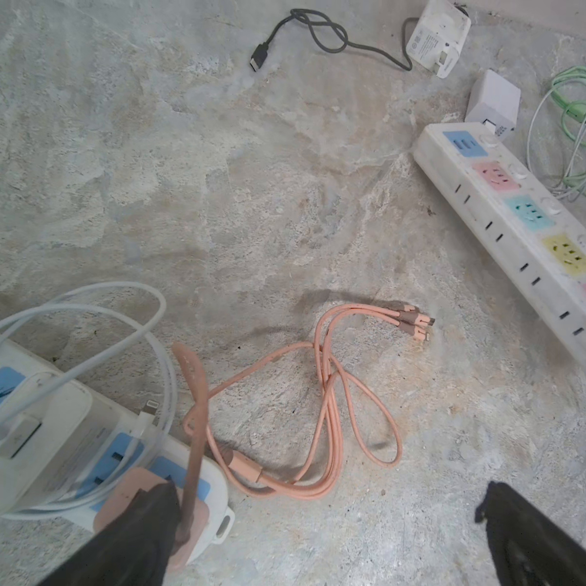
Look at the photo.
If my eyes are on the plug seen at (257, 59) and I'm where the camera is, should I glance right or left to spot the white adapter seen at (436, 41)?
right

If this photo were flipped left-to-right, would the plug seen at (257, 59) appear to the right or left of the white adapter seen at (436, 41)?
right

